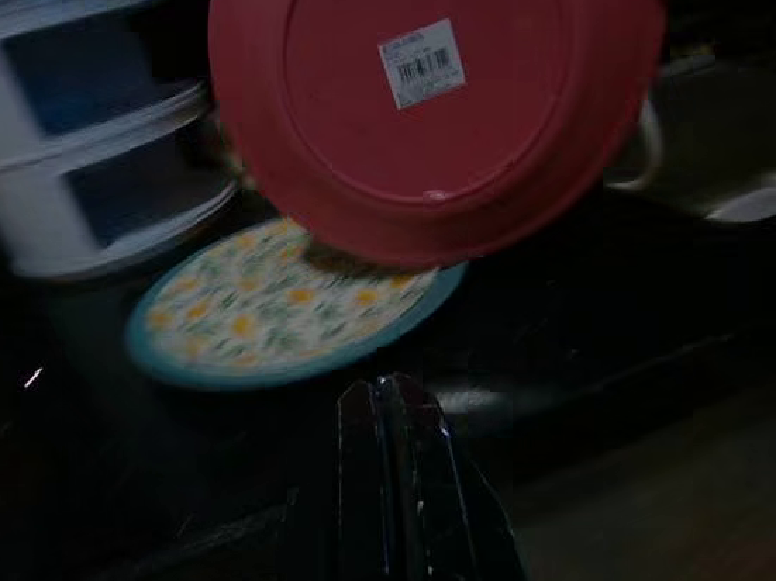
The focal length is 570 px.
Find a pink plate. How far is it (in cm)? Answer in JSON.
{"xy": [424, 124], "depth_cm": 29.4}
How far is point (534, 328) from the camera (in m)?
0.286
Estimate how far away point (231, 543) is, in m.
0.230
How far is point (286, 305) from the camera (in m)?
0.341
